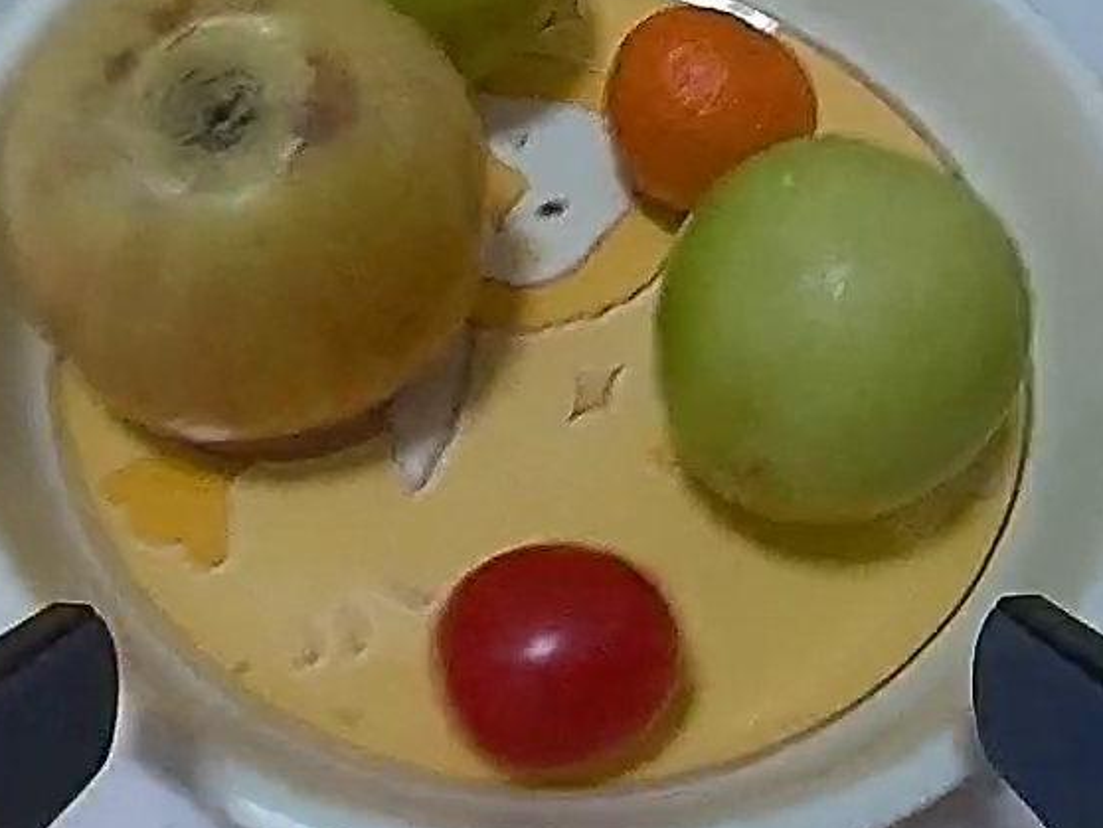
Operator: how far away is the red tomato located at column 558, row 653 from the camera in this shot
Give it in cm. Round it.
Robot: About 18 centimeters from the camera.
Operator: For my lab report, what is the width of the red tomato located at column 558, row 653? Give it in cm. Round it.
Robot: Approximately 3 centimeters.
